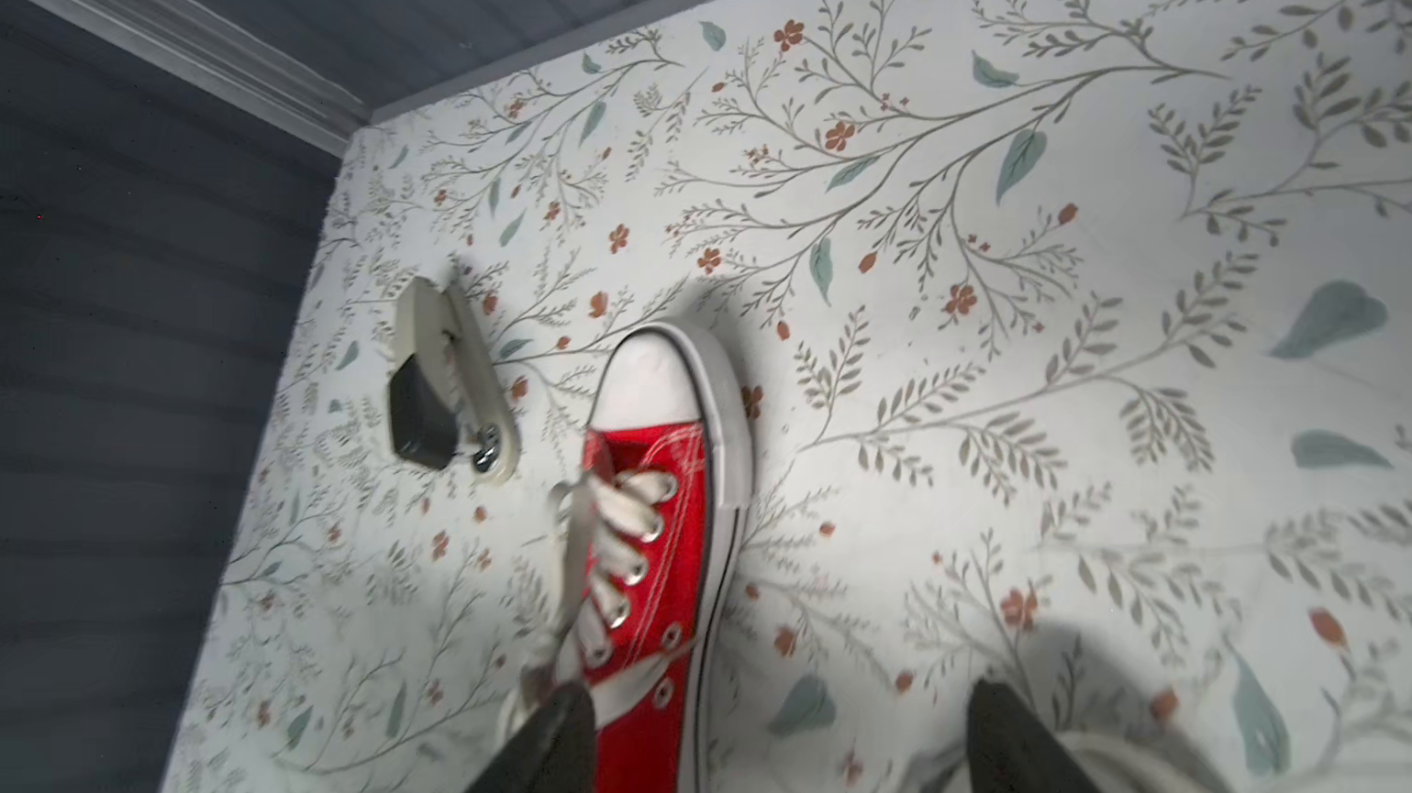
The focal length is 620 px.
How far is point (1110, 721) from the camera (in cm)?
19.9
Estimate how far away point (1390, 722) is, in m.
0.169
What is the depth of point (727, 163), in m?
0.343
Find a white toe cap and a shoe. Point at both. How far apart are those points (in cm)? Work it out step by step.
White toe cap: pixel (646, 394), depth ≈ 27.1 cm
Shoe: pixel (652, 509), depth ≈ 24.9 cm
Gap in the image plane ≈ 4.3 cm
Depth gap = 27.1 - 24.9 = 2.2 cm
Total distance = sqrt(gap in the image plane^2 + depth gap^2) = sqrt(4.3^2 + 2.2^2) = 4.8 cm
